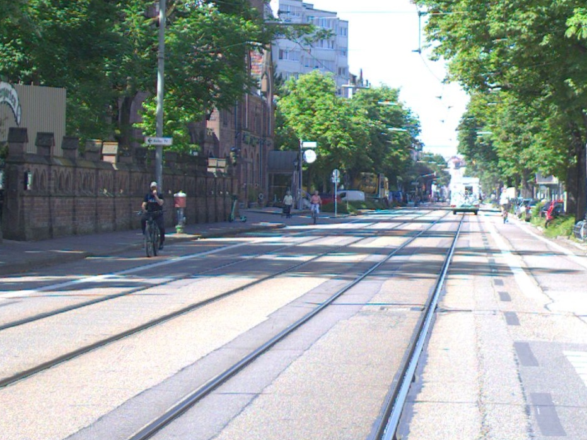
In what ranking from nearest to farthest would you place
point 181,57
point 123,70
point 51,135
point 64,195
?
point 64,195 < point 51,135 < point 123,70 < point 181,57

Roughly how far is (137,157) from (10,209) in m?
18.2

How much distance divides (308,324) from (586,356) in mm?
4139

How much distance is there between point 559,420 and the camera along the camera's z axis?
45.8 feet

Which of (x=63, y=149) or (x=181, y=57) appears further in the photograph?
(x=181, y=57)

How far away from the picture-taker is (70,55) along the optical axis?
234ft

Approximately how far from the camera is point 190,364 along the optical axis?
17661 mm

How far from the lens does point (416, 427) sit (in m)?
13.6

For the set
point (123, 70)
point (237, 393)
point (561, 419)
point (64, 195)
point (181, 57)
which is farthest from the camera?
point (181, 57)

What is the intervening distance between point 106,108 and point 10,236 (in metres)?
28.4

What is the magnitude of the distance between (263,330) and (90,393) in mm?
6676

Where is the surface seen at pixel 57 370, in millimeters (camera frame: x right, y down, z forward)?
(-1841, 1167, 16848)

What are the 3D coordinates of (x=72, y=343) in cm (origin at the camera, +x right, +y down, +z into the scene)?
(-202, 112, 1978)

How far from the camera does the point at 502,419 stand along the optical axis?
14.0m

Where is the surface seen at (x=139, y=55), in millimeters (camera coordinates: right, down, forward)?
(-5070, -5364, 71183)

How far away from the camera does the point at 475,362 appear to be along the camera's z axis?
1849 centimetres

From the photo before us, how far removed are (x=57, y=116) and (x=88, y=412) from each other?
55.2 meters

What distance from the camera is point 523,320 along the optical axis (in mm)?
24848

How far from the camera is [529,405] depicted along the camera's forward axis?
1499cm

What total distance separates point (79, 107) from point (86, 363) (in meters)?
52.5

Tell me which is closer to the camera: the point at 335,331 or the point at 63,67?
the point at 335,331

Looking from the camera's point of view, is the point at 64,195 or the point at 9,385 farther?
the point at 64,195

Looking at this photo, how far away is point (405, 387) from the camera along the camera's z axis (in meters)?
16.2
